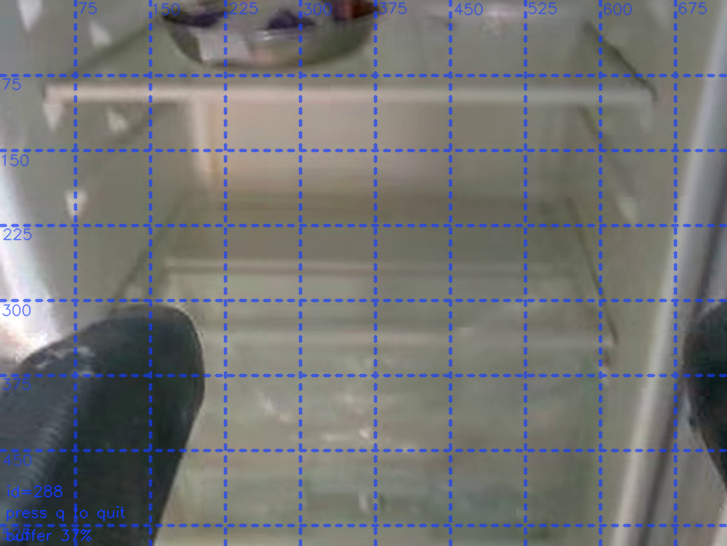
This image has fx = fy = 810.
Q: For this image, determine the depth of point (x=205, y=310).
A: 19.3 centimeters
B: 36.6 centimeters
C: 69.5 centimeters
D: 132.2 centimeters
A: C
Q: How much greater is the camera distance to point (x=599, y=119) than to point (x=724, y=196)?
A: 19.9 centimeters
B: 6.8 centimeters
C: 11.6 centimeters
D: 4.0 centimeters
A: A
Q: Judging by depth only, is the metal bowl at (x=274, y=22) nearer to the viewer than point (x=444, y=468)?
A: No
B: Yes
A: B
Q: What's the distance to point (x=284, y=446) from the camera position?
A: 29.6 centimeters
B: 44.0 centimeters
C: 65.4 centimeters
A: C
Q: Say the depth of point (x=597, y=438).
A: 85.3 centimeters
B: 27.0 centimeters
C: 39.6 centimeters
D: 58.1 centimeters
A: D
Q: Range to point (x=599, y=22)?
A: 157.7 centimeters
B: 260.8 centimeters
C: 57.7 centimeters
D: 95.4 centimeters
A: C
